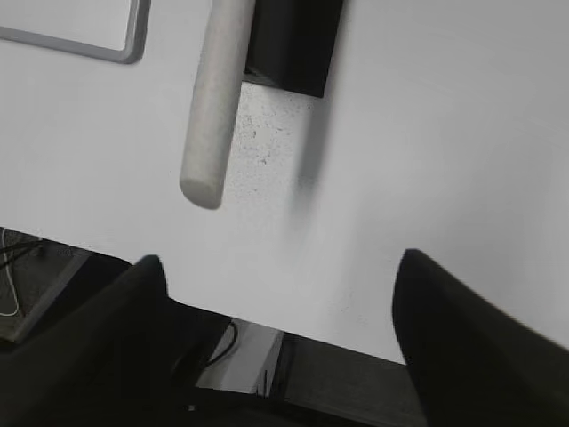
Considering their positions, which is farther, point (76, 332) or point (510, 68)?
point (510, 68)

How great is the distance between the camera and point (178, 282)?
14.06 inches

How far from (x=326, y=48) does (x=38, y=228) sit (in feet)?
0.900

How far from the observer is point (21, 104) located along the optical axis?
1.147 feet

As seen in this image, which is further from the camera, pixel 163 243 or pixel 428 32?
pixel 163 243

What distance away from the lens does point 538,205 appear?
0.311 metres

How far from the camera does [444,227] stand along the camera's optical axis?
0.322 meters

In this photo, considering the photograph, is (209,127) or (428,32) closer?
(209,127)

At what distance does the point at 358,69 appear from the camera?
312 millimetres

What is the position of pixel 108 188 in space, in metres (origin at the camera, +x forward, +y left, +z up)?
(0.352, 0.142, 0.007)

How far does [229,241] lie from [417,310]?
10.05 inches

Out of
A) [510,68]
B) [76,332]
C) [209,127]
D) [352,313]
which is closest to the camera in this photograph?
[76,332]

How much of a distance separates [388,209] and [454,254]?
58 mm

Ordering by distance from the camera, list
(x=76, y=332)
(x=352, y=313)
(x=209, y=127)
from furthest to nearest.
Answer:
(x=352, y=313) → (x=209, y=127) → (x=76, y=332)

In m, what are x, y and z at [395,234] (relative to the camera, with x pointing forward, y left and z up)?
(0.327, -0.082, -0.028)

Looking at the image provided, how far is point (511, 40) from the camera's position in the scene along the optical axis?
297mm

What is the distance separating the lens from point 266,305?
1.149 feet

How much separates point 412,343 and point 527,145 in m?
0.253

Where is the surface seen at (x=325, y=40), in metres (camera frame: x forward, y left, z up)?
(0.309, -0.028, 0.110)

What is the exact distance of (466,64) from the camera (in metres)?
0.303

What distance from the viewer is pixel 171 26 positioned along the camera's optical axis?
326 millimetres

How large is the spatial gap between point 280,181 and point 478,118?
14.8 cm

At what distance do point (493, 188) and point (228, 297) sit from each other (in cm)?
21.7
